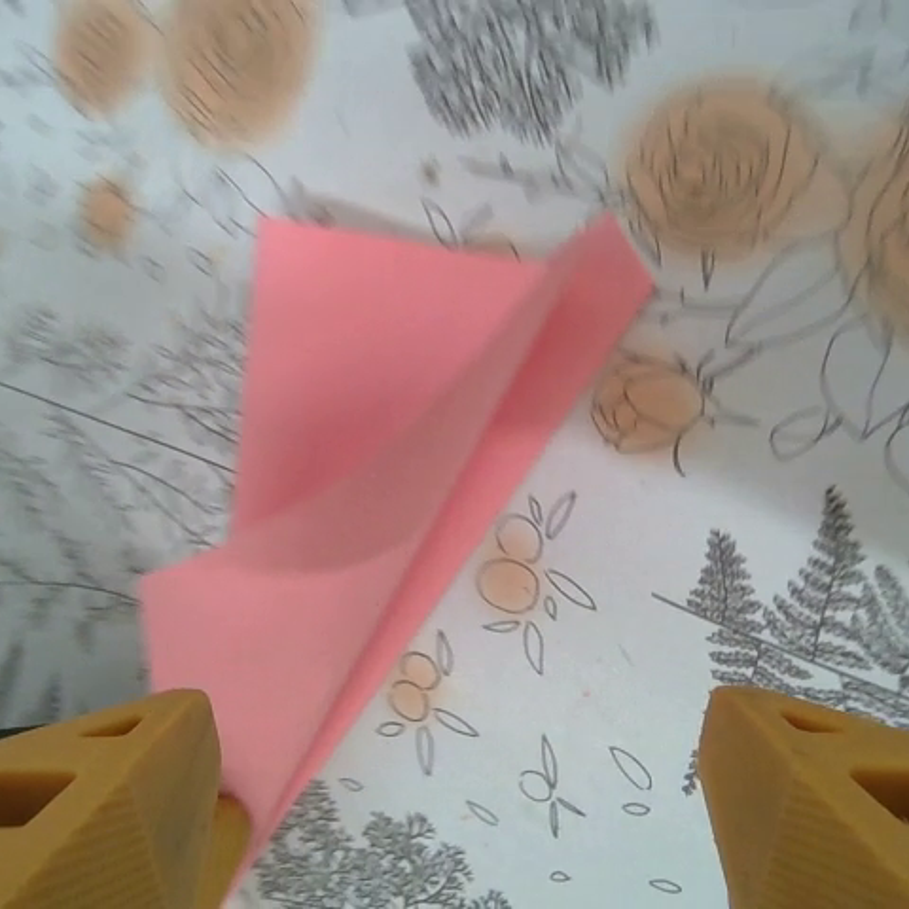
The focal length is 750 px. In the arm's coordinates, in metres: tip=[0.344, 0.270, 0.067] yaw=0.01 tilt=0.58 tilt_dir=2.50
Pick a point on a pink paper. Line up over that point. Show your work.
Pink paper: at (413, 374)
Spot straight below the gripper: (589, 604)
Offset right in the image ≈ -0.035 m
Offset up in the image ≈ 0.042 m
Image right, in the arm's axes = (cos(yaw), sin(yaw)) = (cos(0.01), sin(0.01)) = (1.000, 0.010)
Image up, in the arm's axes = (-sin(yaw), cos(yaw)) = (-0.010, 1.000)
Move = offset right * image right + offset up * image up = -0.035 * (1.000, 0.010) + 0.042 * (-0.010, 1.000) = (-0.035, 0.042) m
Target = tip + move = (0.344, 0.270) + (-0.035, 0.042) = (0.309, 0.312) m
Distance to move = sqrt((-0.035)^2 + 0.042^2) = 0.055 m
Lined up before the move (within 0.02 m)? 0.055 >= 0.02, so no
